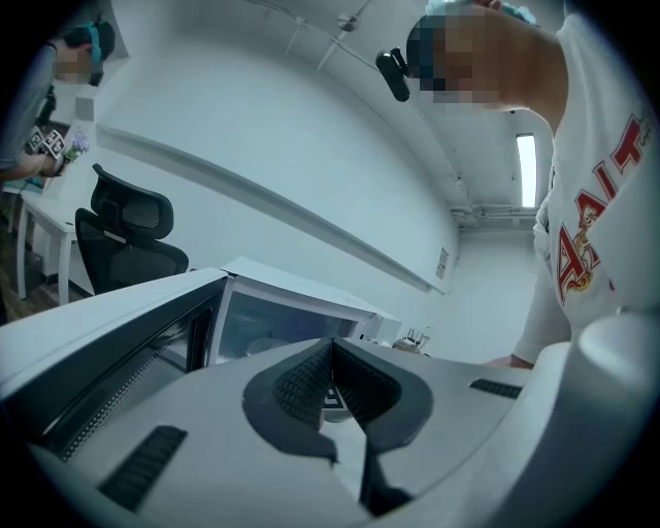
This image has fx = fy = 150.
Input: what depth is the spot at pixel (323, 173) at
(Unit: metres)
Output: 1.272 metres
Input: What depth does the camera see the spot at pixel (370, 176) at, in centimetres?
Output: 152.7 centimetres
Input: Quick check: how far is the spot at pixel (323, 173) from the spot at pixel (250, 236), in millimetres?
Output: 836 millimetres
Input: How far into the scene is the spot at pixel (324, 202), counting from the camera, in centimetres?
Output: 131.3 centimetres
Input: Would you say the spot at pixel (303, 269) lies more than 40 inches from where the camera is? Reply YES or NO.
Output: YES
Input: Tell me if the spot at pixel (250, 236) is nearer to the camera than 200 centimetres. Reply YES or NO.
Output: YES
